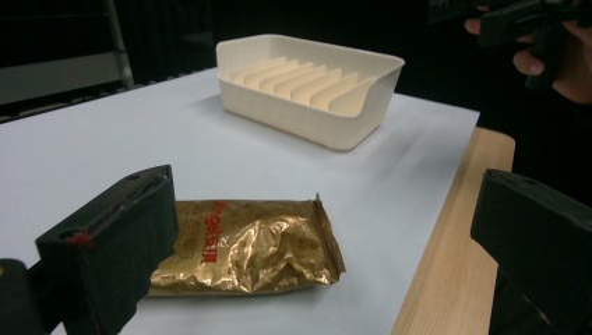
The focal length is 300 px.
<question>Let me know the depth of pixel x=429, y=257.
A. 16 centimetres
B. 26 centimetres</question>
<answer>B.</answer>
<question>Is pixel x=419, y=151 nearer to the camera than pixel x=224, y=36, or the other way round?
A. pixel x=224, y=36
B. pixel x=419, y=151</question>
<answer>B.</answer>
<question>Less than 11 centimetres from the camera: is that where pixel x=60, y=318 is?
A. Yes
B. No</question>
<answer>A.</answer>
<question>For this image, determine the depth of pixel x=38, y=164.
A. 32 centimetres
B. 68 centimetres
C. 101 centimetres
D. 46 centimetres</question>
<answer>A.</answer>
